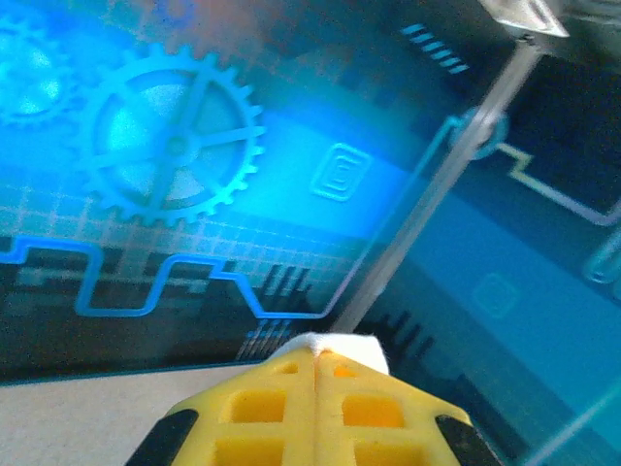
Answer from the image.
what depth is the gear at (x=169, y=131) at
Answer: 55.1 centimetres
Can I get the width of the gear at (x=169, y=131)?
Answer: 25.1 centimetres
